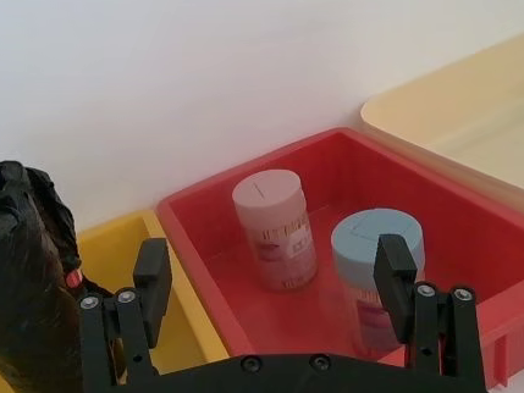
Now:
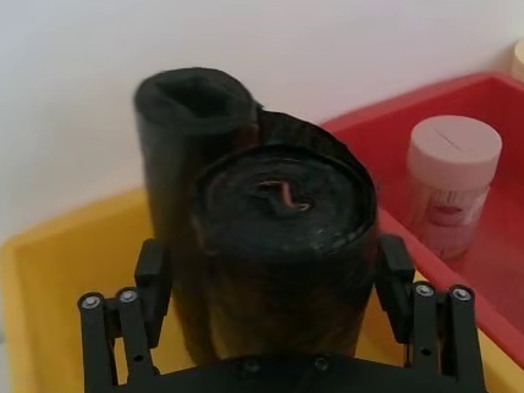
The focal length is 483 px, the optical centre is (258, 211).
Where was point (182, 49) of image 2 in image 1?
[37, 146]
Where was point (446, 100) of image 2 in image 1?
[298, 156]
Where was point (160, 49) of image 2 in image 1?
[19, 149]
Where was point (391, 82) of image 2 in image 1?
[246, 148]
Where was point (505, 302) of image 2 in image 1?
[329, 321]
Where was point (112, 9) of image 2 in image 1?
out of view
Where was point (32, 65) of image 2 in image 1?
out of view
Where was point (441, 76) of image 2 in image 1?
[299, 137]
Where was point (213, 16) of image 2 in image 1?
[58, 120]
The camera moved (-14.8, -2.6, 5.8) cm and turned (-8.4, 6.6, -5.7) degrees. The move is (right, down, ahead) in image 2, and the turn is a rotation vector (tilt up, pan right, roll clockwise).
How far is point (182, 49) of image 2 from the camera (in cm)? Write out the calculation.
In image 1: (37, 146)
Lens distortion: small
Corrected for the turn = (37, 146) rotated by (8.4, -6.6, 5.7) degrees = (-32, 38)
Parallax in x = -32 - 182 = -214 px
Pixels from centre = -32 - 258 = -290 px
Depth = (focal length * move right - pixels from centre * move ahead) / parallax = (483 * (-14.8) - (-290) * 5.8) / (-214) = (-7148.4 - (-1682)) / (-214) = -5466.4 / (-214) = 25.5 cm
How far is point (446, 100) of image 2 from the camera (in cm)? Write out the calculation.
In image 1: (298, 156)
Lens distortion: small
Corrected for the turn = (298, 156) rotated by (8.4, -6.6, 5.7) degrees = (252, 84)
Parallax in x = 252 - 446 = -194 px
Pixels from centre = 252 - 258 = -6 px
Depth = (focal length * move right - pixels from centre * move ahead) / parallax = (483 * (-14.8) - (-6) * 5.8) / (-194) = (-7148.4 - (-34.8)) / (-194) = -7113.6 / (-194) = 36.7 cm
